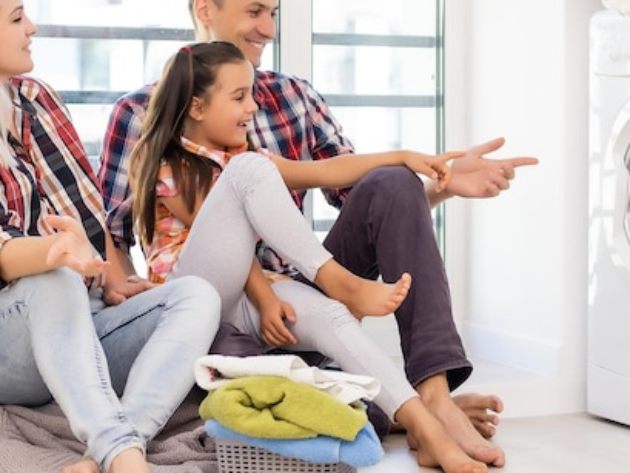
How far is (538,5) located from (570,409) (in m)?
0.90

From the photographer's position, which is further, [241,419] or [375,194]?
[375,194]

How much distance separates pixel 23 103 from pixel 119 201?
280mm

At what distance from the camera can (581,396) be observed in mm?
2967

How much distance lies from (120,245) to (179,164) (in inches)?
10.5

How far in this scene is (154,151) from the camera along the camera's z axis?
8.35 ft

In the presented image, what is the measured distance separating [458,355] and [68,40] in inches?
53.7

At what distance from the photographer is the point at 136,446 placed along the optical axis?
82.8 inches

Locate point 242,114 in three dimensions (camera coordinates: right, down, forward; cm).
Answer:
(-13, -23, 256)

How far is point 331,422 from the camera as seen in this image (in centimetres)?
203

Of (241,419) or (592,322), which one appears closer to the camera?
(241,419)

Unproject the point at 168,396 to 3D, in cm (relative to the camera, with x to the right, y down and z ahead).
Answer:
(-24, 26, 224)

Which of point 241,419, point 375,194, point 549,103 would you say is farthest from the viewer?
point 549,103

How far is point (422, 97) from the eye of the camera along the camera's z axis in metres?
3.52

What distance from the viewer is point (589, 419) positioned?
286 centimetres

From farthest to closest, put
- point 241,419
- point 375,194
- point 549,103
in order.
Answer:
point 549,103 → point 375,194 → point 241,419

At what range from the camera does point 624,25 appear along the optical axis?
2718 millimetres

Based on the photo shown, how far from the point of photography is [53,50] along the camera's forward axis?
10.7 feet

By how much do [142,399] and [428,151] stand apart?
1528 mm

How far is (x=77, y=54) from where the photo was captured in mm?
3289

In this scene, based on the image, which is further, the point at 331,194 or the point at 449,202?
the point at 449,202

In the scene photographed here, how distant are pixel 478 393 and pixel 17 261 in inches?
38.7

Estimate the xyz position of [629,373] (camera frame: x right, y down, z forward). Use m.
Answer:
(0.63, 0.27, 2.74)
